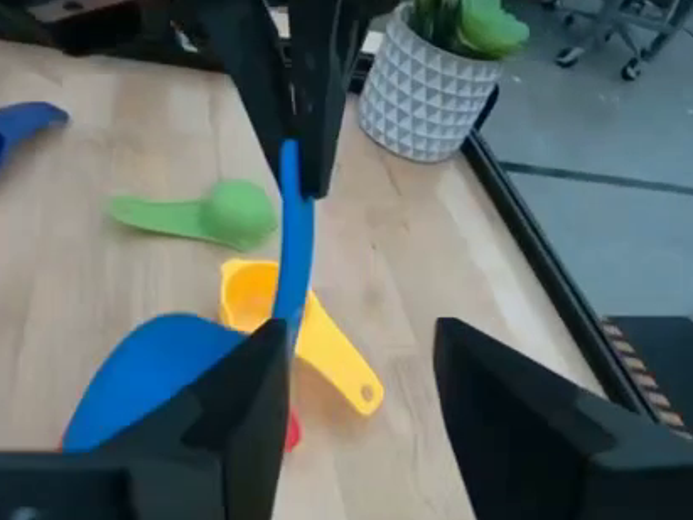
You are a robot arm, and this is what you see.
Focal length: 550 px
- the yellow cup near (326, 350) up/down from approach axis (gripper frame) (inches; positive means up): -5.3
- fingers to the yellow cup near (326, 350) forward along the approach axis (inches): 8.6
